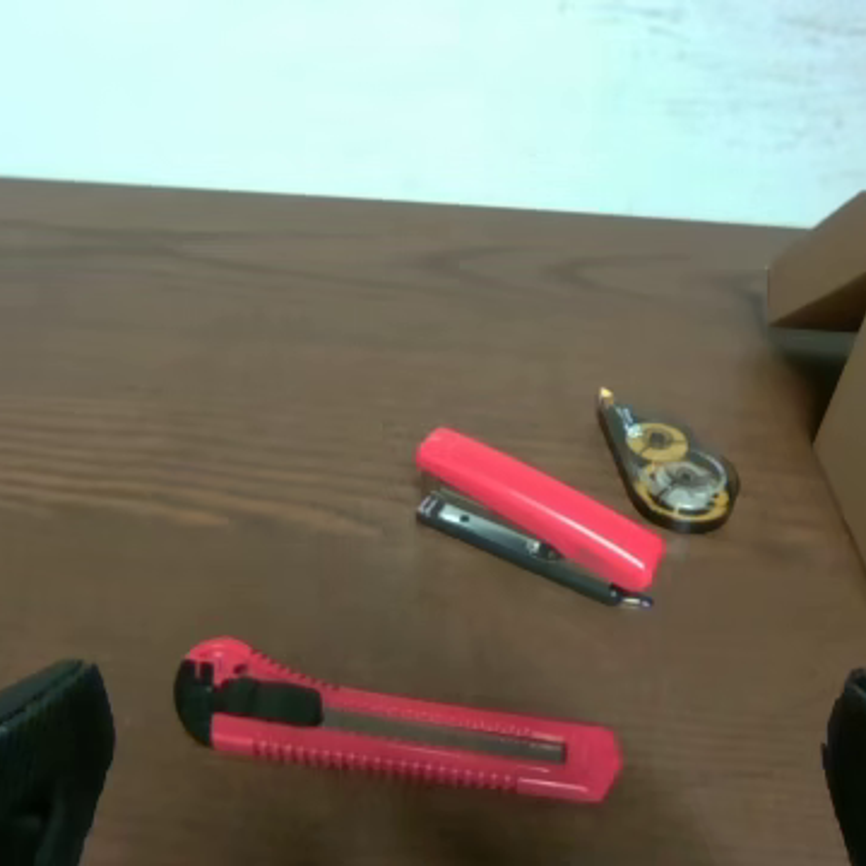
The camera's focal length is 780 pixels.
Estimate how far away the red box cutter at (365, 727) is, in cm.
24.8
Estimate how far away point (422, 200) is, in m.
0.59
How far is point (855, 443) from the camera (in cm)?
34.3
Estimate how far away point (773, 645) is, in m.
0.29
